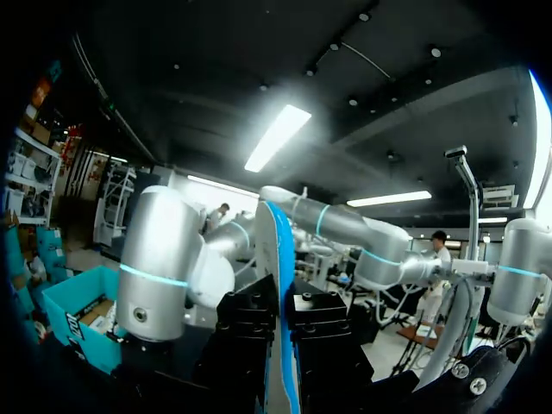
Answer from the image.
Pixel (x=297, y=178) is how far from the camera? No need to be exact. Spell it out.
four hundred thirty-two centimetres
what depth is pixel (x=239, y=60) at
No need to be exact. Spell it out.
one hundred fifty-six centimetres
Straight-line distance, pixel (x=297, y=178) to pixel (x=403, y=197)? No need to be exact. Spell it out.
two hundred forty-six centimetres
